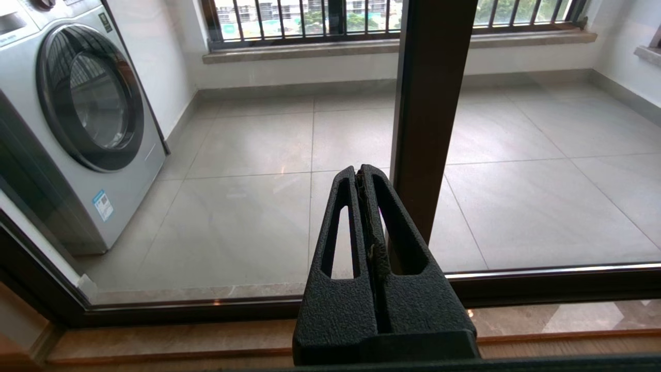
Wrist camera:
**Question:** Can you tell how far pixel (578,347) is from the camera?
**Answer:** 73.0 centimetres

